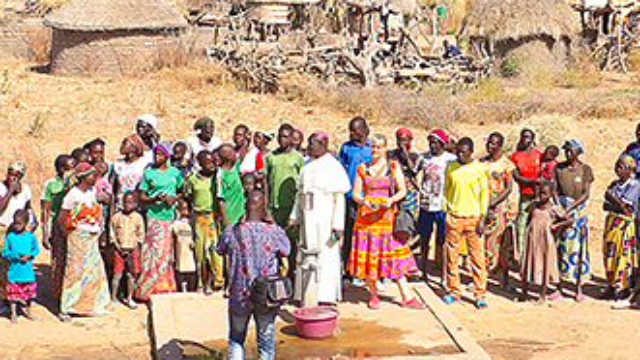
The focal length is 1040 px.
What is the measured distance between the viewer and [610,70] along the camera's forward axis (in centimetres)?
2557

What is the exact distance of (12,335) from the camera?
8215 millimetres

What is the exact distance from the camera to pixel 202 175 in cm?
867

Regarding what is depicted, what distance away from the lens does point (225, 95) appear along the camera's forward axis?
2077 centimetres

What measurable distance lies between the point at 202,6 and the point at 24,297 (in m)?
25.8

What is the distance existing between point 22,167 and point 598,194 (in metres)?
7.58

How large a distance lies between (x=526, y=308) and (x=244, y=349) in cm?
282

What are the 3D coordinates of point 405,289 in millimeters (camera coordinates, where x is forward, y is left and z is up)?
(8610, -709, -906)

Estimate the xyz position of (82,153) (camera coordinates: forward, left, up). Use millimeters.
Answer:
(8387, 1870, 211)

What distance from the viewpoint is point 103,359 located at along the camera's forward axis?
7.67 metres

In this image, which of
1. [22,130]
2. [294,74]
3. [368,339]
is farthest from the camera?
[294,74]

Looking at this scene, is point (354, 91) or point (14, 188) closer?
point (14, 188)

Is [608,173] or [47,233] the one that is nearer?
[47,233]

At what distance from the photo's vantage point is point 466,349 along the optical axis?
293 inches

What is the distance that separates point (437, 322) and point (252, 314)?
2.08m

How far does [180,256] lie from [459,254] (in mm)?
2363

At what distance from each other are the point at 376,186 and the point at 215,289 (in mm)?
1736

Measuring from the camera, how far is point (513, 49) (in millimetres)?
24224

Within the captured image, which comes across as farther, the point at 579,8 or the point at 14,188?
the point at 579,8

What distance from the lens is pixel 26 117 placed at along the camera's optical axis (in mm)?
18532

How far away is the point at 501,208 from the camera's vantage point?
921cm

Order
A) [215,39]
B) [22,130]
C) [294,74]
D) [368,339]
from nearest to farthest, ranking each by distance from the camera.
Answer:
[368,339] → [22,130] → [294,74] → [215,39]

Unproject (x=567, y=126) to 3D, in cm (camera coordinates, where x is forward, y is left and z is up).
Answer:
(1637, -398, 85)
